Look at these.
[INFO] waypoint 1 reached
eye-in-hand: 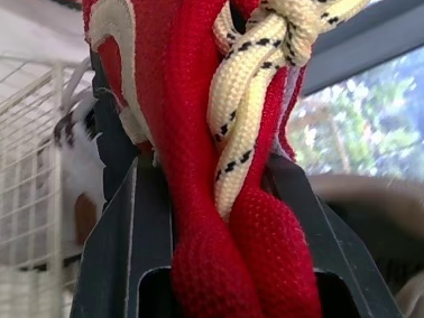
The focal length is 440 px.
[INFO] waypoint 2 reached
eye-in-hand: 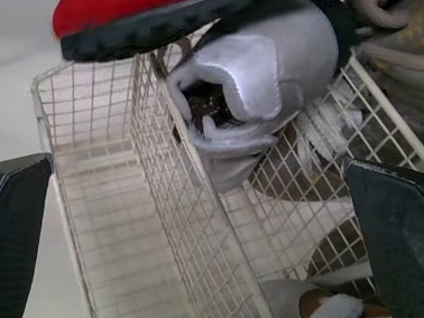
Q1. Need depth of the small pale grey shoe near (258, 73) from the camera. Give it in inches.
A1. 7.0

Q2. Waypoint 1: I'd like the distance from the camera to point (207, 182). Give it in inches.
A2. 2.5

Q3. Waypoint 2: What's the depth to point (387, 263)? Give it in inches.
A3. 3.5

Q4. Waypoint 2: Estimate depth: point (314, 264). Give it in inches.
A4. 11.7

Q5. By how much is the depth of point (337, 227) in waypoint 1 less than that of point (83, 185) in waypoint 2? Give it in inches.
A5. 9.6

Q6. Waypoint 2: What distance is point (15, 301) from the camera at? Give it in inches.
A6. 2.9

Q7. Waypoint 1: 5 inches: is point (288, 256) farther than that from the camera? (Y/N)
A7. N

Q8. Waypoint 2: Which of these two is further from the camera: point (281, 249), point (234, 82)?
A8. point (281, 249)

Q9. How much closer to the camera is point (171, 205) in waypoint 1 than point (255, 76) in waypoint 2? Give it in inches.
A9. 4.5

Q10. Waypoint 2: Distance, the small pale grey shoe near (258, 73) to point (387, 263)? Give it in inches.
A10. 4.1

